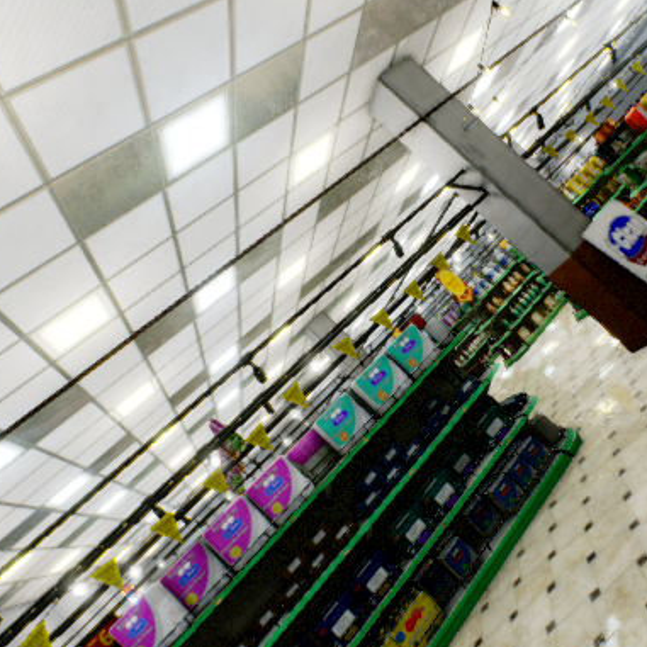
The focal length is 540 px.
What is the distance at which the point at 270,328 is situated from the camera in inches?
510

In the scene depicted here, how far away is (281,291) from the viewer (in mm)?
11263

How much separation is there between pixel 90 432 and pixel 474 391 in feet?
20.5

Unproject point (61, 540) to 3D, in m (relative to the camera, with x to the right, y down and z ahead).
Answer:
(-5.61, 4.79, 13.15)

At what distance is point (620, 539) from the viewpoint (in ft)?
12.8

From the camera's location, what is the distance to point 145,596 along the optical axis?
504 cm

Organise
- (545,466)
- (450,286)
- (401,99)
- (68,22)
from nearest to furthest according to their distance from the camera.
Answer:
(68,22) < (545,466) < (401,99) < (450,286)

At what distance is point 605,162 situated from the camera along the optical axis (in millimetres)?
8714

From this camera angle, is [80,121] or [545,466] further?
[545,466]

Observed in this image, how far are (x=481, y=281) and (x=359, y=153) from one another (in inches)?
302

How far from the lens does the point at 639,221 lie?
6.23 meters

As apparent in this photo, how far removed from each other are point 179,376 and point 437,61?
6990 mm

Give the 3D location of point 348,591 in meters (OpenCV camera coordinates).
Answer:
(0.28, 2.55, 5.21)

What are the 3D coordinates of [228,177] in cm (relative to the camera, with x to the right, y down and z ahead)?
(-100, -164, 630)

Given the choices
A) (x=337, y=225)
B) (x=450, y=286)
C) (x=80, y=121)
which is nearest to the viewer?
(x=80, y=121)

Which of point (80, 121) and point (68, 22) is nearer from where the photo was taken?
point (68, 22)

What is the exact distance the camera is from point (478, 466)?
600 cm

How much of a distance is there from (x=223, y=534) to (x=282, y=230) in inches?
192

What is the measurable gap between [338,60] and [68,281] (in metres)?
3.63

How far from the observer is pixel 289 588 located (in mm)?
5195

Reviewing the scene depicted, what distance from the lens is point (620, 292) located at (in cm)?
639

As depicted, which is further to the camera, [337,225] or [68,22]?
[337,225]

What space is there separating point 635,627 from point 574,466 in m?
2.76
